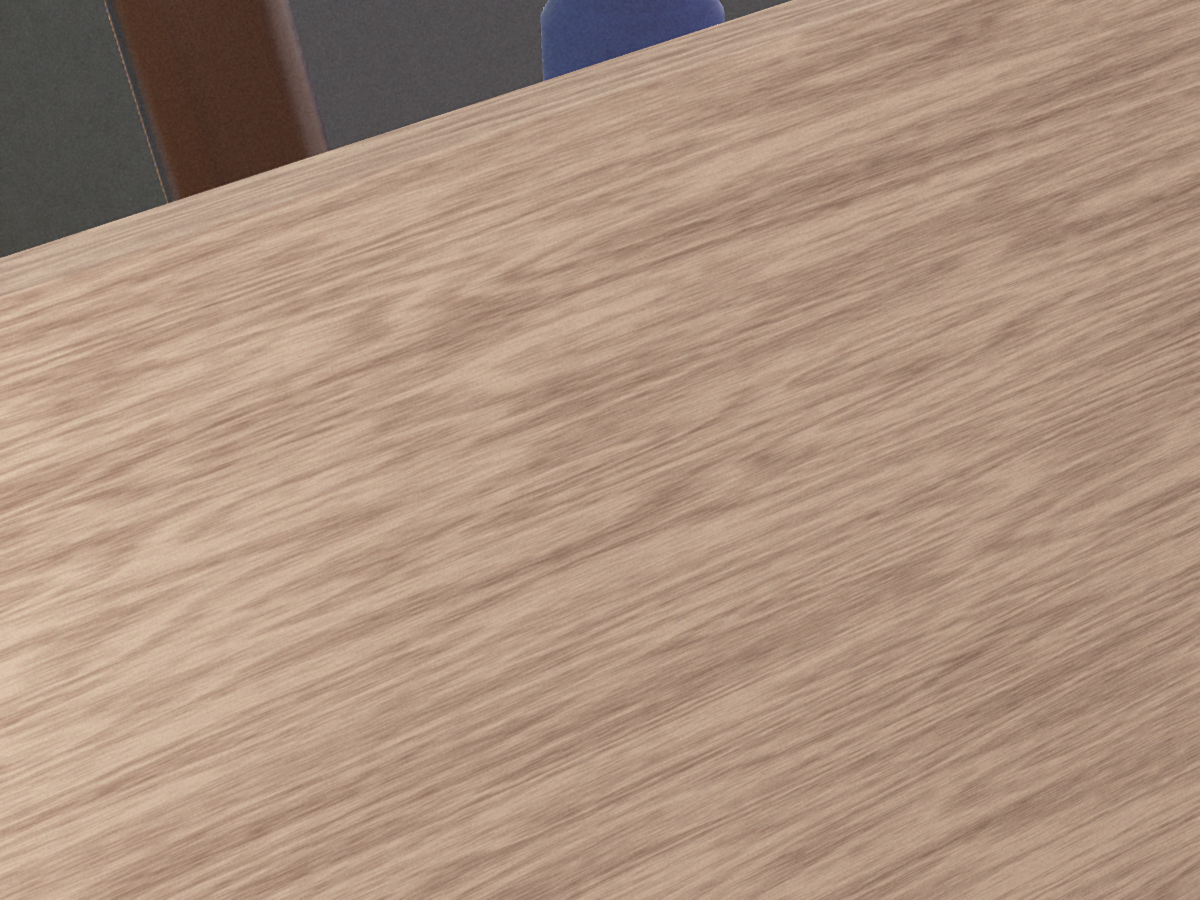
**Find the distance between the point at 175,31 and the point at 289,570. Use cm. Digits only.**
35.0

**Which of the point at 175,31 and the point at 289,570 is at the greater distance from the camera?**
point at 175,31

**Compute the depth of the point at 793,209 in camera coordinates. Use cm. Digits only.**
103.9

**Let me know whether the point at 216,559 is farther from the camera than 60 centimetres.**
yep

**Need depth of the point at 653,24 from the camera. Use cm. Digits only.**
167.1

**Compute the depth of the point at 135,584 in camera coordinates. Use cm. Digits only.**
93.4

**How far is the point at 893,604 from where the picture was taken? Use cm. Digits only.**
113.2

**how far the point at 135,584 from the point at 793,209
Use cm. Digits only.**
23.1

